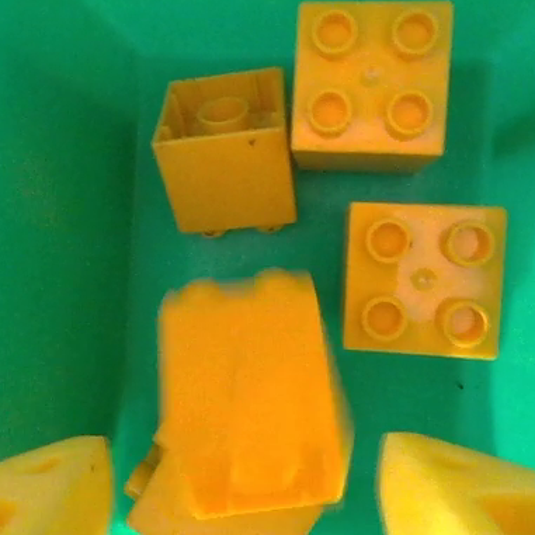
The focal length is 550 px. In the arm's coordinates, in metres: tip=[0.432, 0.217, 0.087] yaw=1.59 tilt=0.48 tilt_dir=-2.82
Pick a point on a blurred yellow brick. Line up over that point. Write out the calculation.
Blurred yellow brick: at (249, 395)
Spot straight below the gripper: (259, 424)
Offset right in the image ≈ -0.003 m
Offset up in the image ≈ 0.006 m
Image right, in the arm's axes = (cos(yaw), sin(yaw)) = (cos(1.59), sin(1.59)) = (-0.019, 1.000)
Image up, in the arm's axes = (-sin(yaw), cos(yaw)) = (-1.000, -0.019)
Move = offset right × image right + offset up × image up = -0.003 × (-0.019, 1.000) + 0.006 × (-1.000, -0.019) = (-0.006, -0.003) m
New position = tip + move = (0.432, 0.217) + (-0.006, -0.003) = (0.426, 0.214) m
Length of the move = √((-0.006)² + (-0.003)²) = 0.007 m
Lined up before the move (within 0.02 m)? 0.007 < 0.02, so yes
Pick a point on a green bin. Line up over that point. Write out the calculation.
Green bin: at (17, 240)
Spot straight below the gripper: (259, 424)
Offset right in the image ≈ -0.048 m
Offset up in the image ≈ 0.039 m
Image right, in the arm's axes = (cos(yaw), sin(yaw)) = (cos(1.59), sin(1.59)) = (-0.019, 1.000)
Image up, in the arm's axes = (-sin(yaw), cos(yaw)) = (-1.000, -0.019)
Move = offset right × image right + offset up × image up = -0.048 × (-0.019, 1.000) + 0.039 × (-1.000, -0.019) = (-0.038, -0.049) m
New position = tip + move = (0.432, 0.217) + (-0.038, -0.049) = (0.394, 0.168) m
Length of the move = √((-0.038)² + (-0.049)²) = 0.062 m
Lined up before the move (within 0.02 m)? 0.062 ≥ 0.02, so no
